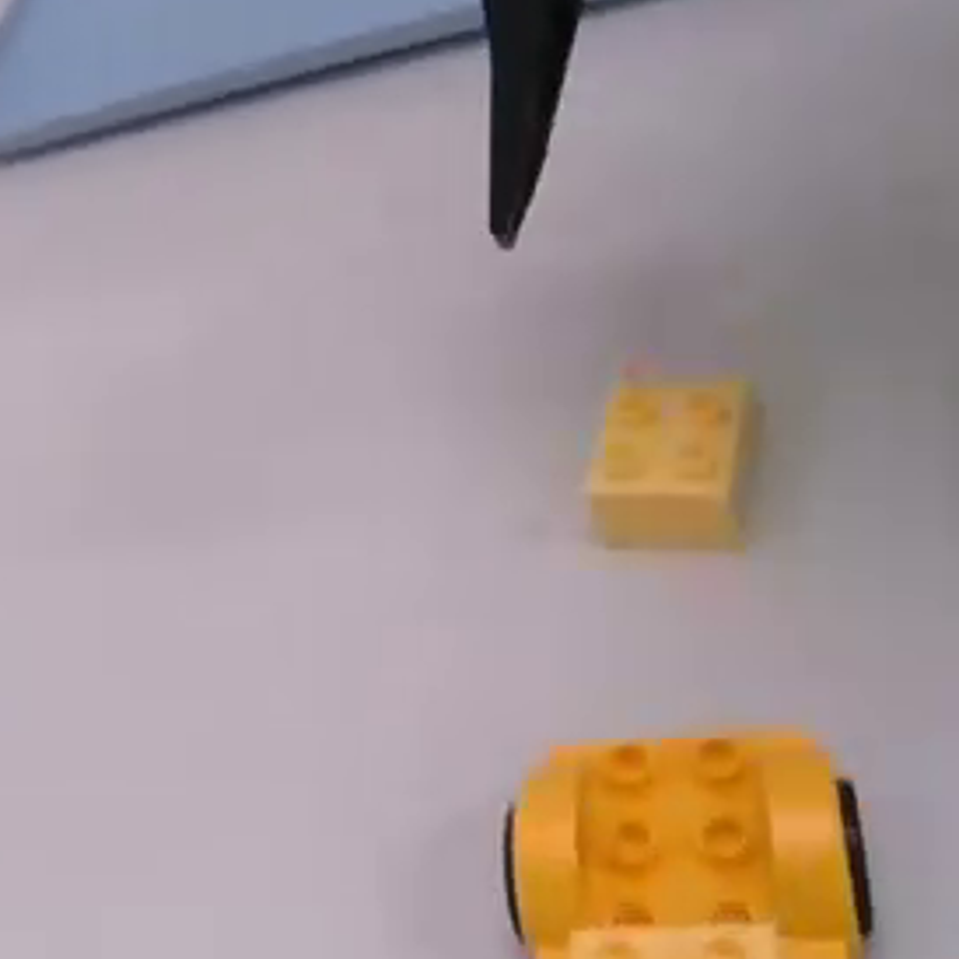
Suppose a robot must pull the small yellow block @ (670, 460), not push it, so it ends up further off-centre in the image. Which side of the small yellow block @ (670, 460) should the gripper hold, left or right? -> Right.
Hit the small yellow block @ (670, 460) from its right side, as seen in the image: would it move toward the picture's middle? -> Yes.
